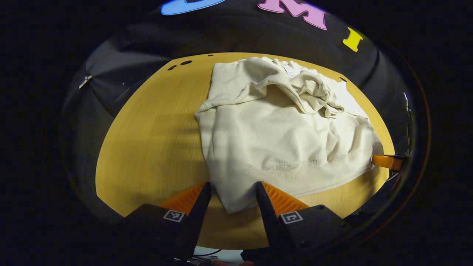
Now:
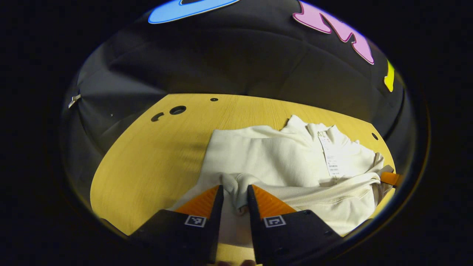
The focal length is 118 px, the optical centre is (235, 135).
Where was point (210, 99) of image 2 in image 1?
[207, 55]
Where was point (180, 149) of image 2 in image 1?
[198, 73]
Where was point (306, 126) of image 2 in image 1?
[272, 62]
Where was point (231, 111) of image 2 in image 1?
[223, 59]
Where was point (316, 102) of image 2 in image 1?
[281, 53]
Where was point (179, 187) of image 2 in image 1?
[202, 83]
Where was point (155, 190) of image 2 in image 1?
[185, 88]
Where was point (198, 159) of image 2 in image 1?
[210, 74]
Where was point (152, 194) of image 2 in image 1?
[183, 90]
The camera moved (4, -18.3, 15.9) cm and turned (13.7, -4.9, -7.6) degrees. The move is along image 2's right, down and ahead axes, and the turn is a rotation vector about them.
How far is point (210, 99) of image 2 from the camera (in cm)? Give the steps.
Match in image 1: (207, 55)
Lens distortion: too large to triangulate
Depth ≈ 36.0 cm
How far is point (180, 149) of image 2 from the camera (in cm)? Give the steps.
Match in image 1: (198, 73)
Lens distortion: too large to triangulate
Depth ≈ 20.6 cm
